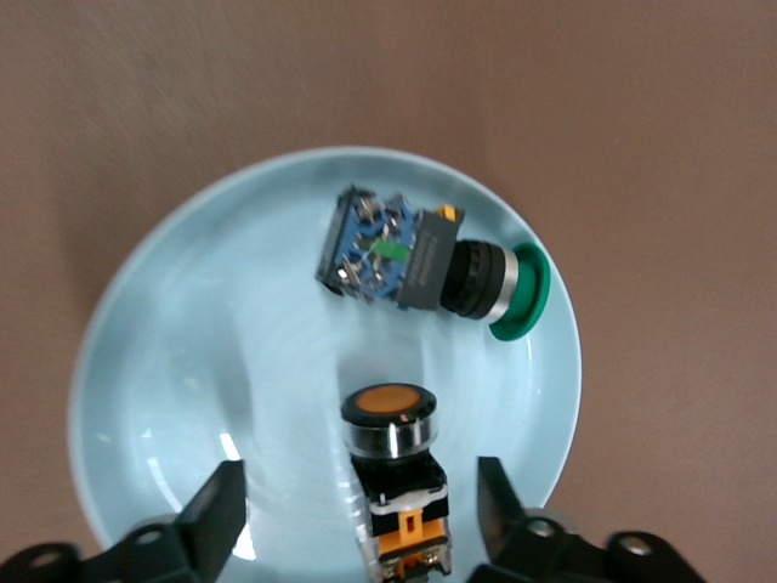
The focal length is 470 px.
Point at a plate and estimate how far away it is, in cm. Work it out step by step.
Location: (220, 355)
Edge pixels: (78, 364), (579, 364)
Apparent size = 579 − 78 = 501 px
Physical size ≈ 18.0 cm
Distance from the camera = focal length × physical size / apparent size = 470 × 18.0 / 501 = 16.9 cm
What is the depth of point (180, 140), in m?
0.155
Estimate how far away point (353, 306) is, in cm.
17.9
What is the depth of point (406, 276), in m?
0.156
